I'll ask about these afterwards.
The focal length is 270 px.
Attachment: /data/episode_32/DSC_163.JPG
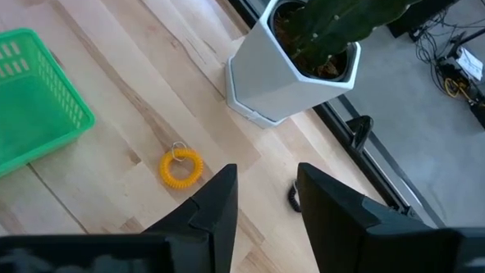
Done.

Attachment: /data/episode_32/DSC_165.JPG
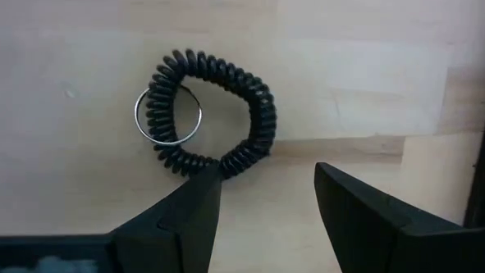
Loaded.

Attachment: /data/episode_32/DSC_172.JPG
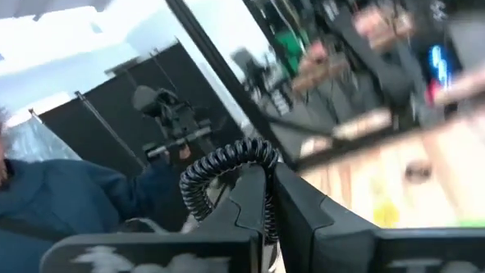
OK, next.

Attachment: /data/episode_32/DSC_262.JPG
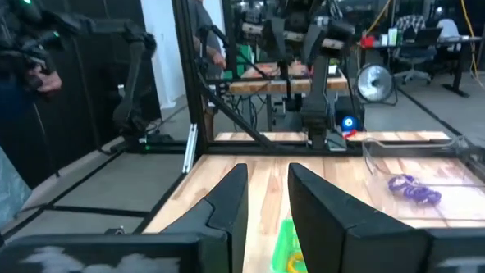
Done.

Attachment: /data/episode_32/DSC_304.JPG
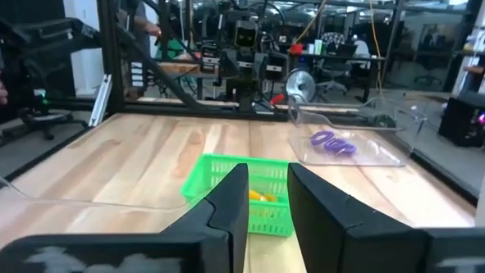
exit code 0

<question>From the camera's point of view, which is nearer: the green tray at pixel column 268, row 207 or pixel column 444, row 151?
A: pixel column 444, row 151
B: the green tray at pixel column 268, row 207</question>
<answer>B</answer>
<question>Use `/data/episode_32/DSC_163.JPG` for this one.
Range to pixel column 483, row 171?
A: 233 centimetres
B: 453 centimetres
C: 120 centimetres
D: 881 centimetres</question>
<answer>A</answer>
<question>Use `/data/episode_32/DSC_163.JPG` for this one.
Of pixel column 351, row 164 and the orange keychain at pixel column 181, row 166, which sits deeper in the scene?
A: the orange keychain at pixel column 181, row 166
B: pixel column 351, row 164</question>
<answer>B</answer>
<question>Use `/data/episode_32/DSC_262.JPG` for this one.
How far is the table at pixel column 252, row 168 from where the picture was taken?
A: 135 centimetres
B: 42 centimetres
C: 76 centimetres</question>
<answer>C</answer>
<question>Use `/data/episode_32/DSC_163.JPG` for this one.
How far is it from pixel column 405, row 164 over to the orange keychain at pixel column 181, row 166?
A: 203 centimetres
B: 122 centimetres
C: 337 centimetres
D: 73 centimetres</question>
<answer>A</answer>
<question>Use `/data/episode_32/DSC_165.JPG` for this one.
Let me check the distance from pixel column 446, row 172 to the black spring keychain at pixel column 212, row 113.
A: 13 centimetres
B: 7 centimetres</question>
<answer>A</answer>
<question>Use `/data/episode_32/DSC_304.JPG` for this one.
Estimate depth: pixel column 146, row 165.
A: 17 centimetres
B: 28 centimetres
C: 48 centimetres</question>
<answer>C</answer>
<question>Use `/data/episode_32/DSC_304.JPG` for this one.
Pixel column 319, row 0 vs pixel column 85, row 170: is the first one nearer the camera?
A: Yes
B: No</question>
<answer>B</answer>
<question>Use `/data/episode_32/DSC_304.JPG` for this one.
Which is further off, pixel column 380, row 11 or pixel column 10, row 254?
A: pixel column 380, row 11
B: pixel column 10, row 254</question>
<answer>A</answer>
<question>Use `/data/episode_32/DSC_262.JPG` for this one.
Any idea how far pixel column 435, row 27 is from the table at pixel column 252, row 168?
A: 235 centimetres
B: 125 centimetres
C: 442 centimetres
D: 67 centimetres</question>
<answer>C</answer>
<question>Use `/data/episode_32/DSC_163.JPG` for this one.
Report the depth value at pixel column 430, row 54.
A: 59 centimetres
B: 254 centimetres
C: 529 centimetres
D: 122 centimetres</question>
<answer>B</answer>
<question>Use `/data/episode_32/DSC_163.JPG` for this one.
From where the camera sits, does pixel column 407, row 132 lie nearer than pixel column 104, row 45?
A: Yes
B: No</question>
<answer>B</answer>
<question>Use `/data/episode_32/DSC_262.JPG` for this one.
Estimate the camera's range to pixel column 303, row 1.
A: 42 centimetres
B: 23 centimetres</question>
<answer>A</answer>
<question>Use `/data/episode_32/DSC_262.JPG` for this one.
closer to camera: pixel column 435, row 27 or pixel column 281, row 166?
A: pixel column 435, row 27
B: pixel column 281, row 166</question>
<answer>B</answer>
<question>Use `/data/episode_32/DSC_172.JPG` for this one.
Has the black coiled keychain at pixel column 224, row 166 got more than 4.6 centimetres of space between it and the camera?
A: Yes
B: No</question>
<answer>A</answer>
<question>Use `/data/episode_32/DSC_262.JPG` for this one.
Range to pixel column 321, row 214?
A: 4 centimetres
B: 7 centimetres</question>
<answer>B</answer>
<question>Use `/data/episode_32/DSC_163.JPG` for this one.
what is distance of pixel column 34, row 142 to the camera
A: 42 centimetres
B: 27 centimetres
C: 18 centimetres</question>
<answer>B</answer>
